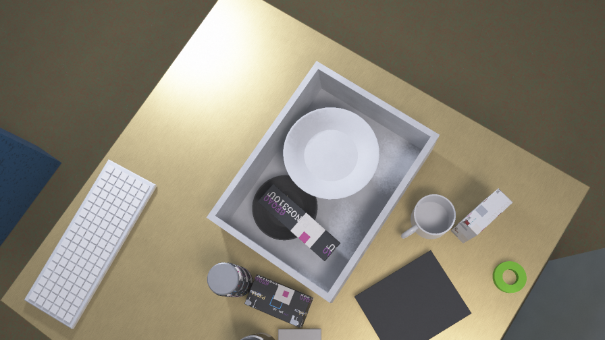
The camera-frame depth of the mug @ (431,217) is 1.28 m.
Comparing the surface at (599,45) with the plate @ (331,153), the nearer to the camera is the plate @ (331,153).
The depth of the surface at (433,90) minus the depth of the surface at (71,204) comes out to 0.87 m.
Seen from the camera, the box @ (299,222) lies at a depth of 1.24 m.
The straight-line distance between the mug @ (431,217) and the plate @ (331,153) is 0.26 m.
